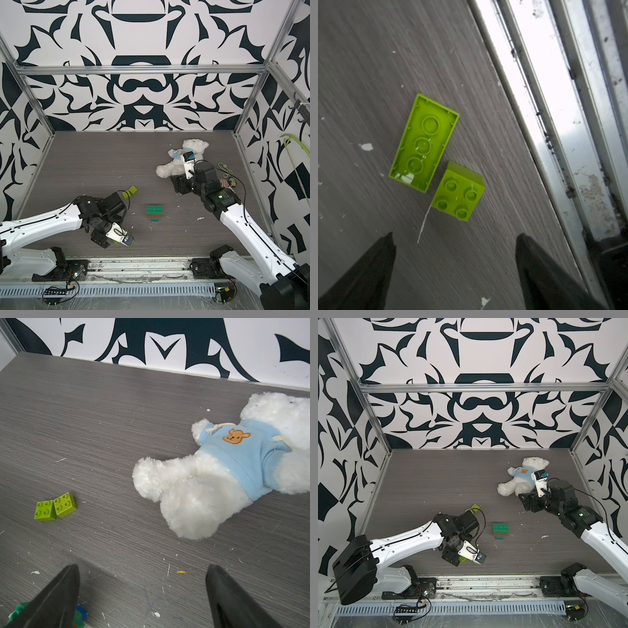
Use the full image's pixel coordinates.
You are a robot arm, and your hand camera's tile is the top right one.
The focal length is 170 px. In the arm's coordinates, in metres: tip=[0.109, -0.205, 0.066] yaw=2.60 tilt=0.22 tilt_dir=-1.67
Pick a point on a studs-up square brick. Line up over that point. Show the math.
Studs-up square brick: pixel (458, 191)
Spot straight below the gripper: (456, 207)
Gap right in the image ≈ 0.001 m
Gap up in the image ≈ 0.012 m
Image right, in the arm's axes = (cos(yaw), sin(yaw)) = (cos(2.60), sin(2.60)) = (-0.857, 0.516)
Image up, in the arm's axes = (-sin(yaw), cos(yaw)) = (-0.516, -0.857)
Move = gap right × image right + gap up × image up = 0.001 × (-0.857, 0.516) + 0.012 × (-0.516, -0.857) = (-0.007, -0.010) m
Goal = tip + move = (0.109, -0.205) + (-0.007, -0.010) = (0.102, -0.215) m
Length of the move = √((-0.007)² + (-0.010)²) = 0.012 m
Lined up before moving (within 0.02 m)? 0.012 < 0.02, so yes
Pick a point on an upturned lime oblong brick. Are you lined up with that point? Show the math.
Upturned lime oblong brick: pixel (424, 142)
Spot straight below the gripper: (456, 207)
Gap right in the image ≈ -0.025 m
Gap up in the image ≈ 0.043 m
Image right, in the arm's axes = (cos(yaw), sin(yaw)) = (cos(2.60), sin(2.60)) = (-0.857, 0.516)
Image up, in the arm's axes = (-sin(yaw), cos(yaw)) = (-0.516, -0.857)
Move = gap right × image right + gap up × image up = -0.025 × (-0.857, 0.516) + 0.043 × (-0.516, -0.857) = (-0.001, -0.050) m
Goal = tip + move = (0.109, -0.205) + (-0.001, -0.050) = (0.108, -0.255) m
Length of the move = √((-0.001)² + (-0.050)²) = 0.050 m
Lined up (within 0.02 m)? 0.050 ≥ 0.02, so no
